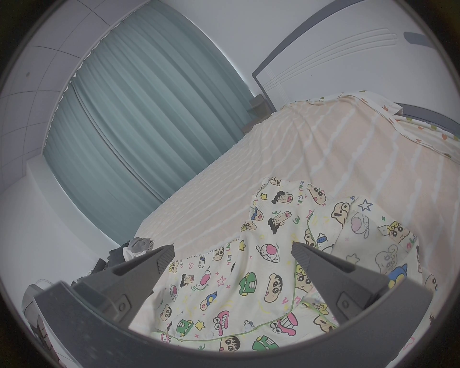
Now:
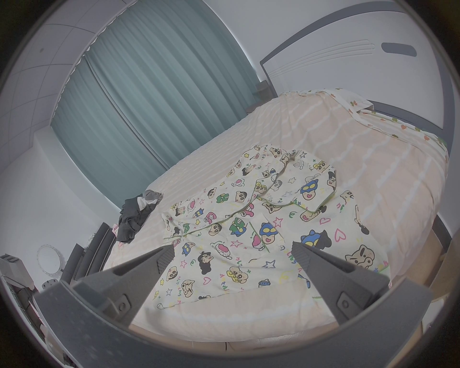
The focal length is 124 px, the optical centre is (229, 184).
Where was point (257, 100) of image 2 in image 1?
[253, 118]
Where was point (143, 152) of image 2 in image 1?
[134, 184]
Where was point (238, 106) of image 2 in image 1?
[233, 127]
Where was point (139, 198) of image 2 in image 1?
[124, 249]
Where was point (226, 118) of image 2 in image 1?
[222, 141]
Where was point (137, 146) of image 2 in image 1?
[128, 178]
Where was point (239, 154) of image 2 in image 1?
[245, 194]
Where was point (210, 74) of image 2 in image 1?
[199, 94]
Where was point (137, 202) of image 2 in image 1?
[122, 255]
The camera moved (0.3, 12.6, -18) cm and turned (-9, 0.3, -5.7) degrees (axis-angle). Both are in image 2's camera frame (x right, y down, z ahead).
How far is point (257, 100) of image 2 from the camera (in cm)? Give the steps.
Same point in image 1: (253, 118)
Lens distortion: too large to triangulate
Depth by eye ≈ 149.2 cm
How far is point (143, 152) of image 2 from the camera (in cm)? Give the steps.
Same point in image 1: (134, 184)
Lens distortion: too large to triangulate
Depth by eye ≈ 158.1 cm
